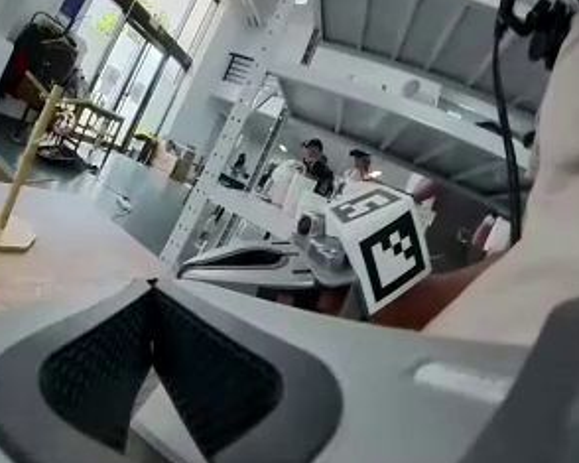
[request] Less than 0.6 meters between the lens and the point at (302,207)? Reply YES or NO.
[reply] NO.
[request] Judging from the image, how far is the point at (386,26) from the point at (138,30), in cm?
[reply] 463.6 centimeters.
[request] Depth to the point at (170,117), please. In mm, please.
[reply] 5591 millimeters.
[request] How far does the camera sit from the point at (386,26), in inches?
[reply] 43.0 inches.
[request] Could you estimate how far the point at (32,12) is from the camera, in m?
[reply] 1.827 meters.
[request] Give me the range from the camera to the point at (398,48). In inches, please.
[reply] 47.8 inches.
